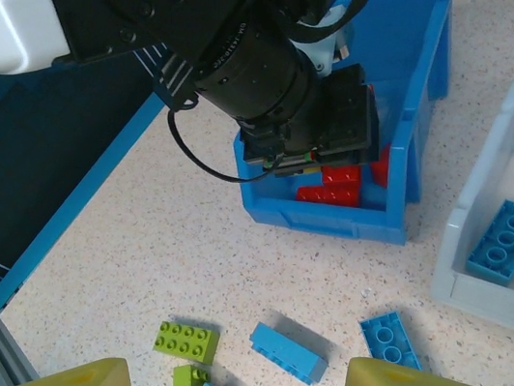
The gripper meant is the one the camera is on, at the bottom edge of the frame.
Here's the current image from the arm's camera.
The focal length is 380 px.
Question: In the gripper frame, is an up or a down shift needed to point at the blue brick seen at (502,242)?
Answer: down

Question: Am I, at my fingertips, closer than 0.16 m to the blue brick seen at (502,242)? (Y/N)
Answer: N

